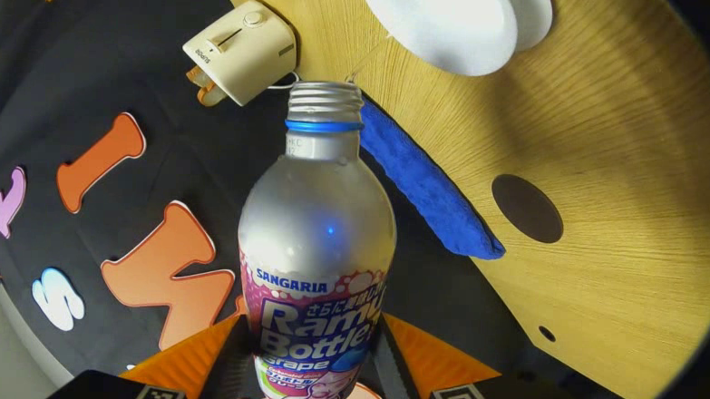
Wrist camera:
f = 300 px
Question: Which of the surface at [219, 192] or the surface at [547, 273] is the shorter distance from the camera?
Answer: surface at [547, 273]

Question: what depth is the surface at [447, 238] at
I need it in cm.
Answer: 48.8

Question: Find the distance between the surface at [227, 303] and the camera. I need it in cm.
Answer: 47.2

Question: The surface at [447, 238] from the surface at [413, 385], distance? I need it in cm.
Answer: 43.1

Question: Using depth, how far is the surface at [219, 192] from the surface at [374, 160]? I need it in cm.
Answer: 31.6

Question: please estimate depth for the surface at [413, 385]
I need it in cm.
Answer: 8.0

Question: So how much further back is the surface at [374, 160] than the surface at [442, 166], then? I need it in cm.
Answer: 17.9

